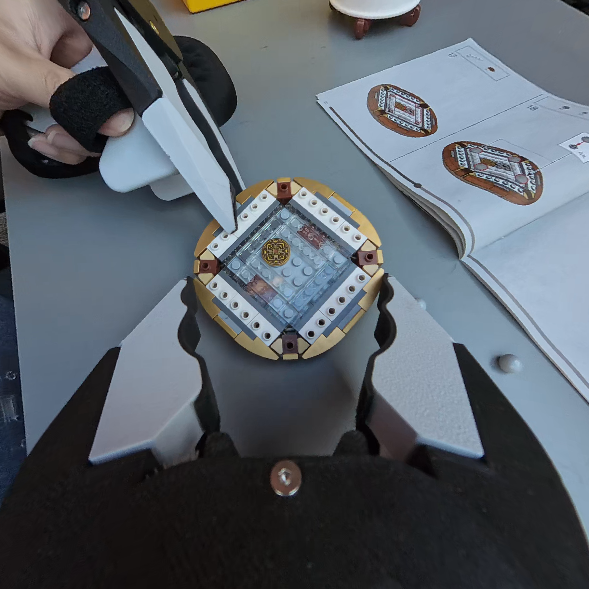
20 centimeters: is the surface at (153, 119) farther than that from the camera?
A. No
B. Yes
A
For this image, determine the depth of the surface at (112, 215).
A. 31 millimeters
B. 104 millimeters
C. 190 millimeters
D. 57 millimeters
C
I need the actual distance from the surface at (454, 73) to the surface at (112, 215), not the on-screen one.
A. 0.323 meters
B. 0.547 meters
A
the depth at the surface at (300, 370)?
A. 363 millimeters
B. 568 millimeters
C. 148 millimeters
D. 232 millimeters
C
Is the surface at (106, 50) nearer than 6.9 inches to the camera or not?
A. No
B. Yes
B
